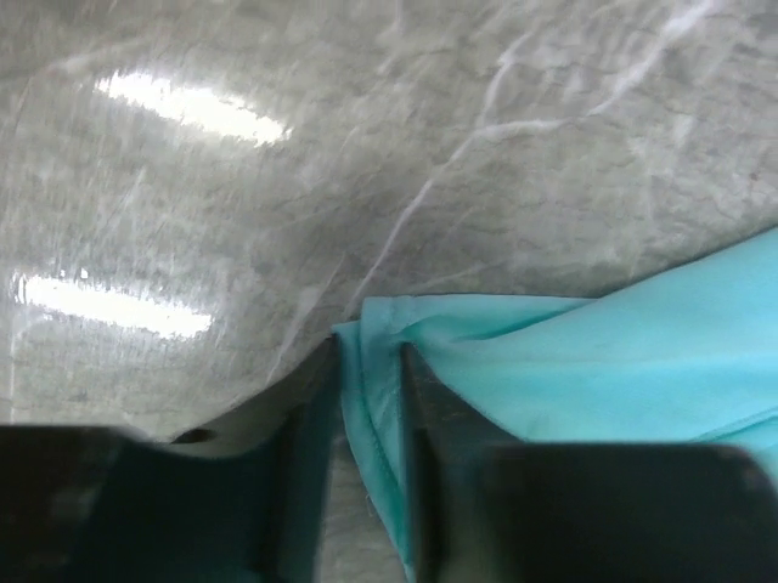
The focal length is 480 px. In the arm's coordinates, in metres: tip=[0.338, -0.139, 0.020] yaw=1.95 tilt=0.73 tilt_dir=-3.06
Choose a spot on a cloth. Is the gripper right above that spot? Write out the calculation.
Cloth: at (669, 358)
Going straight down, the gripper lands at: (366, 348)
Gap right in the image ≈ 0.108 m
Gap up in the image ≈ -0.007 m
Image right, in the arm's axes = (cos(yaw), sin(yaw)) = (cos(1.95), sin(1.95)) = (-0.370, 0.929)
Image up, in the arm's axes = (-sin(yaw), cos(yaw)) = (-0.929, -0.370)
Move = gap right × image right + gap up × image up = 0.108 × (-0.370, 0.929) + (-0.007) × (-0.929, -0.370) = (-0.033, 0.103) m
Target = tip + move = (0.338, -0.139) + (-0.033, 0.103) = (0.305, -0.036) m
Length of the move = √((-0.033)² + 0.103²) = 0.108 m
Lined up (within 0.02 m)? 0.108 ≥ 0.02, so no
